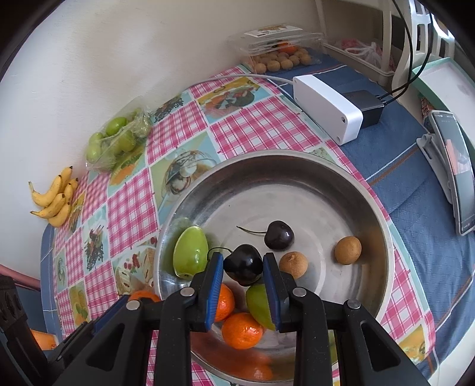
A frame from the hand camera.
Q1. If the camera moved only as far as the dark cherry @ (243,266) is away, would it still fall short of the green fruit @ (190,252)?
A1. yes

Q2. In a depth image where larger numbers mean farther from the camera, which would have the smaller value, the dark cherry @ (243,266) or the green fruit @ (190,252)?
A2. the dark cherry

